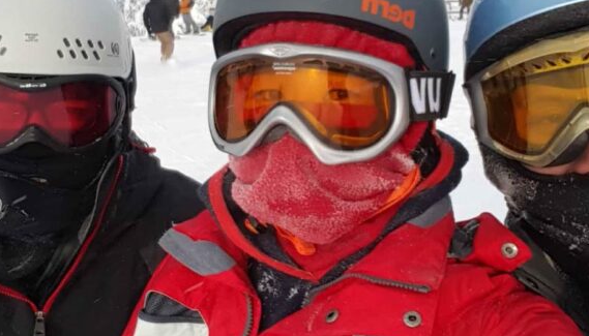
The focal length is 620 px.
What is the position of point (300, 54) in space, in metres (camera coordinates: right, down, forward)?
(0.02, -0.35, 1.91)

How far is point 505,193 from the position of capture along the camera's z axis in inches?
88.6

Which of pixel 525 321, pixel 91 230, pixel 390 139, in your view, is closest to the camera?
pixel 525 321

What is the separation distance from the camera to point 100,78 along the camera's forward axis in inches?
98.7

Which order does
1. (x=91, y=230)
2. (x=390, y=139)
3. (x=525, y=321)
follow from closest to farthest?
(x=525, y=321), (x=390, y=139), (x=91, y=230)

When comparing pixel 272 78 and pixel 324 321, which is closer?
pixel 324 321

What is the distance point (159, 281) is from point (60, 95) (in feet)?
3.08

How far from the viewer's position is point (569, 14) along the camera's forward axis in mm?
2024

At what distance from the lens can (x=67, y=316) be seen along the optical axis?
217 cm

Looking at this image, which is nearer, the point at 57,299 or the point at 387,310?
the point at 387,310

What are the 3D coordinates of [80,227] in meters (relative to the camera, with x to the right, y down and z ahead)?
(-0.82, 0.23, 2.33)

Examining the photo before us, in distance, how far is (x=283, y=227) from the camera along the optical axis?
1.84 m

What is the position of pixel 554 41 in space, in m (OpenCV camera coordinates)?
(0.82, -0.41, 2.03)

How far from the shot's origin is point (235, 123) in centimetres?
207

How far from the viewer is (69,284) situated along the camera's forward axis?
2.21 meters

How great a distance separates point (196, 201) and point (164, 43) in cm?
1288

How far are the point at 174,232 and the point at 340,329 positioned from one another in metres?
0.68

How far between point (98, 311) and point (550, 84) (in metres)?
1.72

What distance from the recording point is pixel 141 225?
2424 millimetres

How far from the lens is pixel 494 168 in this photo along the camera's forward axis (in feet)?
7.44

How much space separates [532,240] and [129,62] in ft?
6.09

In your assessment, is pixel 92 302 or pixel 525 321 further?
pixel 92 302

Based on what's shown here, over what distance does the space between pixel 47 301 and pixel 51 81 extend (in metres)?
0.85
